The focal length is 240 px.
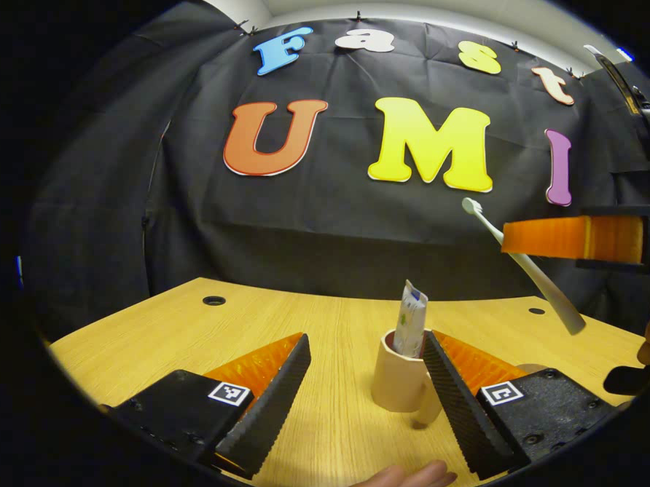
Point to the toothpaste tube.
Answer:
(411, 317)

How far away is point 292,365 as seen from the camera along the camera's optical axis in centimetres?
10.9

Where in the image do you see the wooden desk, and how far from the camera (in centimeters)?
[337, 319], 44.0 centimeters

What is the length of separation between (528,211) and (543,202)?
0.08m

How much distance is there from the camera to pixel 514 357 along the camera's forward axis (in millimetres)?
240

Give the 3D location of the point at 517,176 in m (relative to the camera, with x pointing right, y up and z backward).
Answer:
(0.536, 0.225, -0.472)

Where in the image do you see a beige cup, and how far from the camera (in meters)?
(397,378), 0.169 meters

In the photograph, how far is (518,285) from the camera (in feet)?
1.72

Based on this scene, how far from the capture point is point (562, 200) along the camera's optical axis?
42.3 cm

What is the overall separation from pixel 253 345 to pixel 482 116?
85.5cm

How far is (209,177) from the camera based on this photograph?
0.58 meters

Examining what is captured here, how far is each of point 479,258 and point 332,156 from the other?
49.6 centimetres

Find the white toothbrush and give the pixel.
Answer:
[540, 281]

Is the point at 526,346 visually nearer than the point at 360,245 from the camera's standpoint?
Yes

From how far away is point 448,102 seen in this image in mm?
493

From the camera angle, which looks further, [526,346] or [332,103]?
[332,103]

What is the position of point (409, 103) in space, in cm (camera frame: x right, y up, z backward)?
(21.2, 45.1, -51.0)

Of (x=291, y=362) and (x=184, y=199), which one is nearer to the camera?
(x=291, y=362)

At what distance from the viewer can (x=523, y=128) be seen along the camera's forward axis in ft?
1.51

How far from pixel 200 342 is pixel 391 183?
547 mm

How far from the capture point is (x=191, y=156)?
1.813 ft
